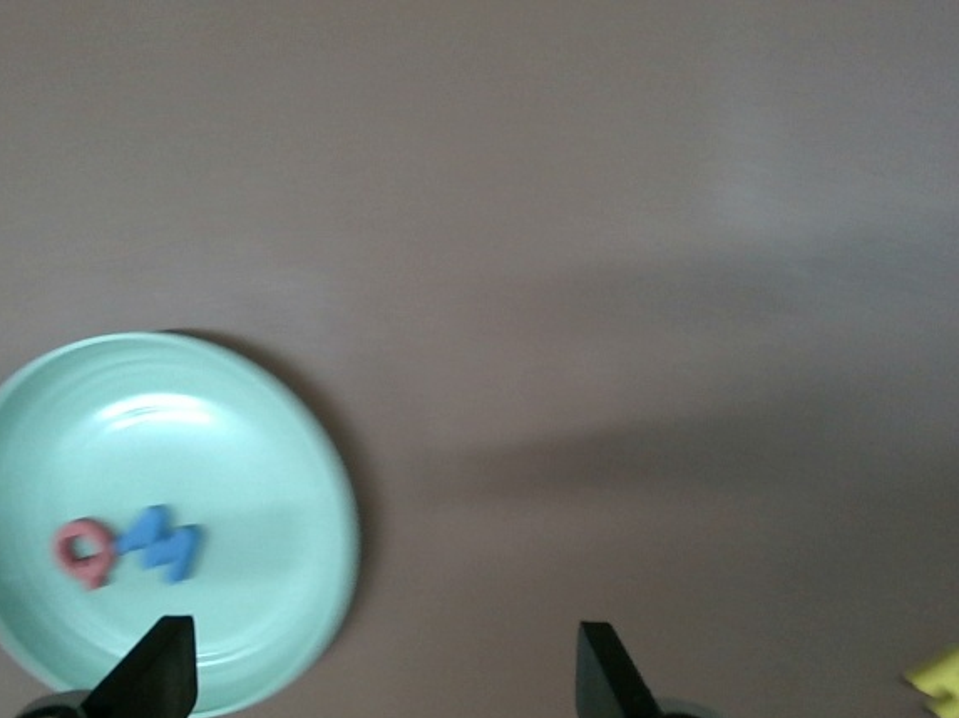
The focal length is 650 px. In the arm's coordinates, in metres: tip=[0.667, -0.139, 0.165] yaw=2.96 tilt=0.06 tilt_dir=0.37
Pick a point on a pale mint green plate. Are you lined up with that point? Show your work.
Pale mint green plate: pixel (273, 435)
Going straight down, the gripper lands at: (425, 490)
Error right in the image: about -0.074 m
Error up in the image: about 0.031 m
Image right, in the arm's axes = (cos(yaw), sin(yaw)) = (cos(2.96), sin(2.96)) = (-0.984, 0.181)
Image up, in the arm's axes = (-sin(yaw), cos(yaw)) = (-0.181, -0.984)
Move = error right * image right + error up * image up = -0.074 * (-0.984, 0.181) + 0.031 * (-0.181, -0.984) = (0.067, -0.044) m
Target = tip + move = (0.667, -0.139) + (0.067, -0.044) = (0.734, -0.183) m
Distance to move = sqrt(0.067^2 + (-0.044)^2) = 0.080 m
Lined up (within 0.02 m)? 0.080 >= 0.02, so no
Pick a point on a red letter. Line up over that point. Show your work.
Red letter: pixel (84, 551)
Going straight down, the gripper lands at: (425, 490)
Error right in the image: about -0.182 m
Error up in the image: about -0.030 m
Image right, in the arm's axes = (cos(yaw), sin(yaw)) = (cos(2.96), sin(2.96)) = (-0.984, 0.181)
Image up, in the arm's axes = (-sin(yaw), cos(yaw)) = (-0.181, -0.984)
Move = error right * image right + error up * image up = -0.182 * (-0.984, 0.181) + (-0.030) * (-0.181, -0.984) = (0.185, -0.003) m
Target = tip + move = (0.667, -0.139) + (0.185, -0.003) = (0.852, -0.142) m
Distance to move = sqrt(0.185^2 + (-0.003)^2) = 0.185 m
Lined up already (within 0.02 m)? 0.185 >= 0.02, so no
